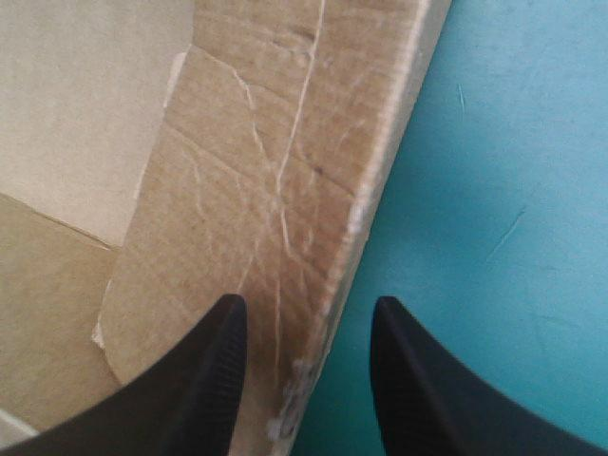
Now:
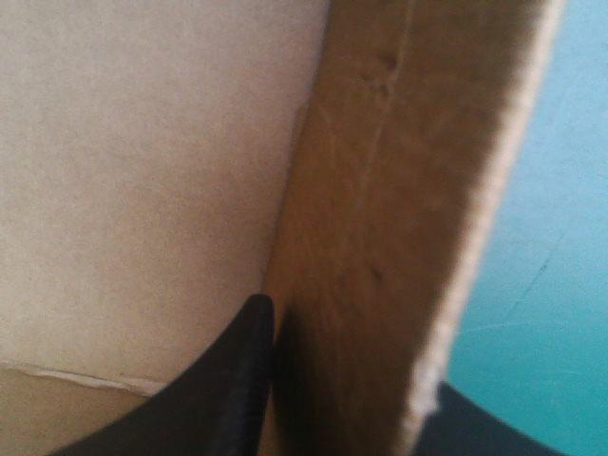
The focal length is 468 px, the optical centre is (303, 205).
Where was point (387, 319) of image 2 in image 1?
on the gripper
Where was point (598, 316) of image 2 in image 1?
[564, 261]
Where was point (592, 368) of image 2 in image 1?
[562, 312]
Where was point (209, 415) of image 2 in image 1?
on the gripper
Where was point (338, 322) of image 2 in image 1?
moved
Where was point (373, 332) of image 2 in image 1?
on the gripper
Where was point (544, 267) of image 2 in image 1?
[510, 209]
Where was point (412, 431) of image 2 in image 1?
on the gripper
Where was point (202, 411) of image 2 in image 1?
on the gripper
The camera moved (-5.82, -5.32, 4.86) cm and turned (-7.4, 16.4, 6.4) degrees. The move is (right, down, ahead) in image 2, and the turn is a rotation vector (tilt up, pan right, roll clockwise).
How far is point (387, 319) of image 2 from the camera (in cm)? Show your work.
Same point in image 1: it moves with the camera, so can't triangulate
Estimated depth ≈ 7.2 cm
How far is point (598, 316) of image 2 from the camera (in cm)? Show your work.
Same point in image 1: (564, 261)
Lens distortion: small
Without the rotation = (564, 261) rotated by (7.4, -16.4, -6.4) degrees = (409, 178)
Disparity in x = 409 - 598 = -189 px
Pixels from centre = 409 - 303 = 106 px
Depth = (focal length × move right - pixels from centre × move ahead) / disparity = (468 × (-5.82) - 106 × 4.86) / (-189) = (-2723.76 - 515.16) / (-189) = -3238.92 / (-189) = 17.1 cm
